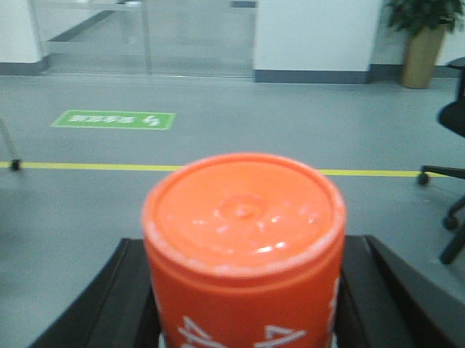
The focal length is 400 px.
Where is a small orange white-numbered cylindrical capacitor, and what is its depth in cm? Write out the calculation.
Position in the image: (243, 232)
Edges: (148, 258), (342, 258)
Span in the image = 342 - 148 = 194 px
Physical span ≈ 4.1 cm
Distance = focal length * physical span / span in the image = 400 * 4.1 / 194 = 8.5 cm
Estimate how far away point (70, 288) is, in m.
1.41
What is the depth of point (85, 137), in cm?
251.6
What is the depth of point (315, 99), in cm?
319.0
